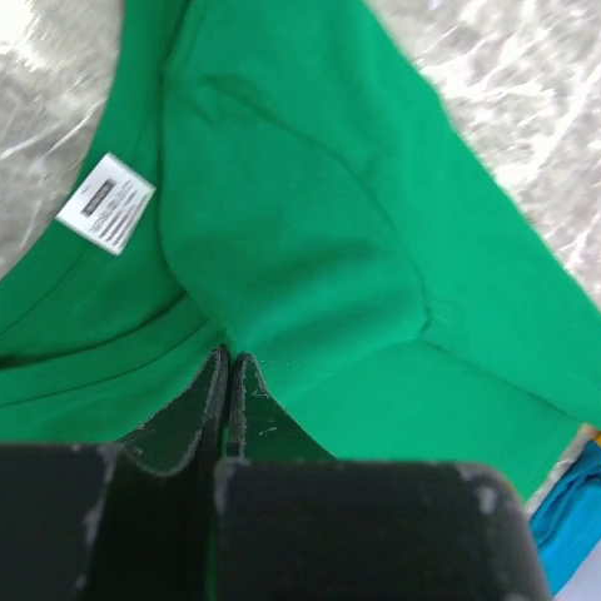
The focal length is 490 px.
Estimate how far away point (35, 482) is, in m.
0.032
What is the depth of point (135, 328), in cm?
22.2
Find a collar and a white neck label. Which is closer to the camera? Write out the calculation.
Collar: pixel (107, 353), depth ≈ 21.7 cm
White neck label: pixel (108, 204), depth ≈ 18.8 cm
Comparison: 18.8 < 21.7
Closer: white neck label
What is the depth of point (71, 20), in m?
0.167
